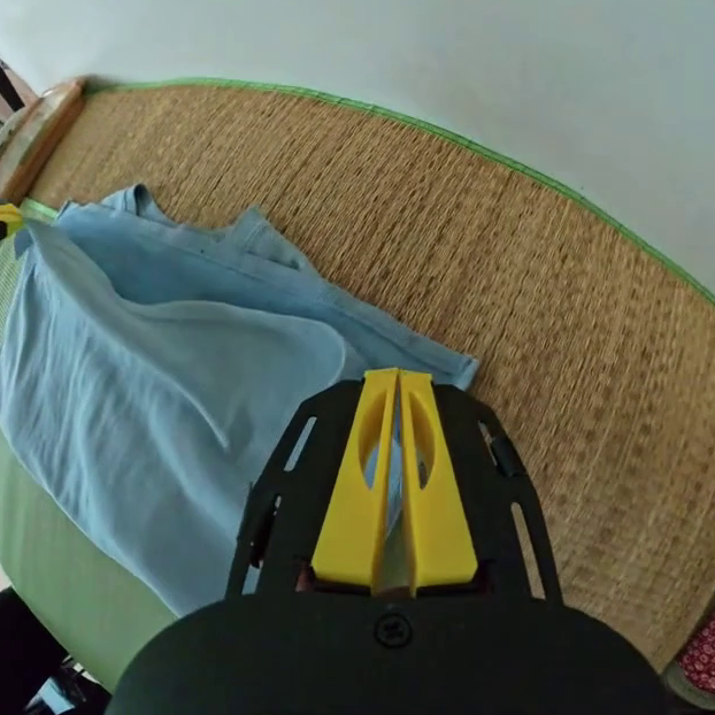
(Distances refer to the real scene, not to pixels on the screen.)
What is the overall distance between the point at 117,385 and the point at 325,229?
26.2cm

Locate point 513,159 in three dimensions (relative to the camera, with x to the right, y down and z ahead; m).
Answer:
(0.152, -0.207, 0.273)

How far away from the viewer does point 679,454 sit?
209mm

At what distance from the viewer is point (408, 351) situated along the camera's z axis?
0.264m

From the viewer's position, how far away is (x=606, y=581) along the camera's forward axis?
0.204 metres

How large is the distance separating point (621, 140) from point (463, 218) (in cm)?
15.9

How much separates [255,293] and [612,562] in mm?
423

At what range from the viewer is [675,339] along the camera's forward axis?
22.6 cm

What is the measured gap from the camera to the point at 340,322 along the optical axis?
26.9 centimetres

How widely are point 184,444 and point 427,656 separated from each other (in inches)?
11.12

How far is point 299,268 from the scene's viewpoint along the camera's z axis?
284 millimetres

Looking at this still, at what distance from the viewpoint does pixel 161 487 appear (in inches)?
9.97

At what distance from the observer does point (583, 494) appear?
0.733 ft

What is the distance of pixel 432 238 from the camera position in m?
0.278

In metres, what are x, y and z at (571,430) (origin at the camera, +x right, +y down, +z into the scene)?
(0.184, 0.061, 0.235)

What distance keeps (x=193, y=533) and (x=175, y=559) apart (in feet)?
0.107

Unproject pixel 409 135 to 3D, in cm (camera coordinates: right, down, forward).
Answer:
(4.8, -23.4, 29.5)

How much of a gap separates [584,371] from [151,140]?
1.984 feet
